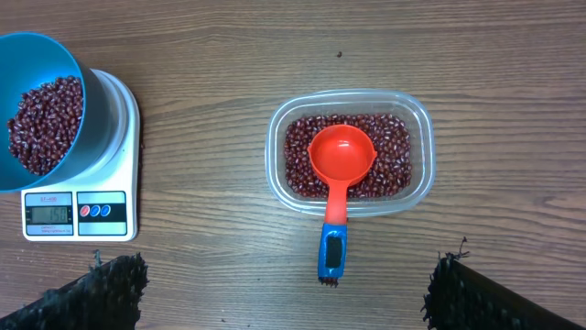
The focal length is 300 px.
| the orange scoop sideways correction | Right 5.3 centimetres |
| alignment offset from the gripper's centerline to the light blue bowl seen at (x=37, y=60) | Left 29.8 centimetres; up 3.7 centimetres |
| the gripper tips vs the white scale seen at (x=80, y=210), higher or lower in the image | Lower |
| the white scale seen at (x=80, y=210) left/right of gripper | Left |
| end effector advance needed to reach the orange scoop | 21.6 centimetres |
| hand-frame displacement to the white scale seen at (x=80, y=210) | Left 26.7 centimetres; down 13.6 centimetres; forward 23.9 centimetres |
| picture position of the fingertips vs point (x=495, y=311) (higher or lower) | Higher |
